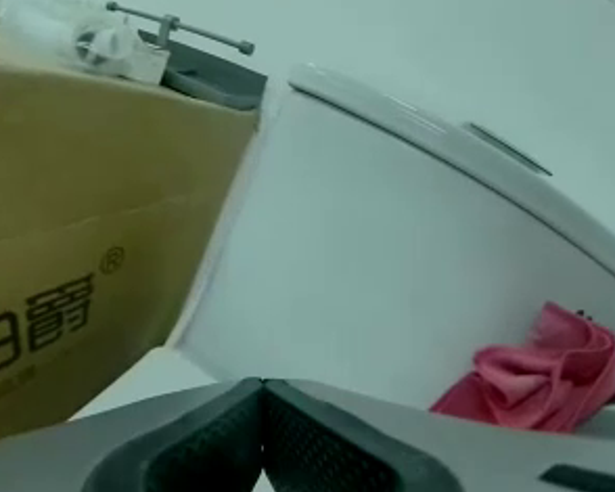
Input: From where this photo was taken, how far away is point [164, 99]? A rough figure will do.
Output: roughly 25 centimeters
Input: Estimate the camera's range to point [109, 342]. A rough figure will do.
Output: roughly 37 centimeters
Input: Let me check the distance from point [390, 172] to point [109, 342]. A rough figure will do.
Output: roughly 40 centimeters
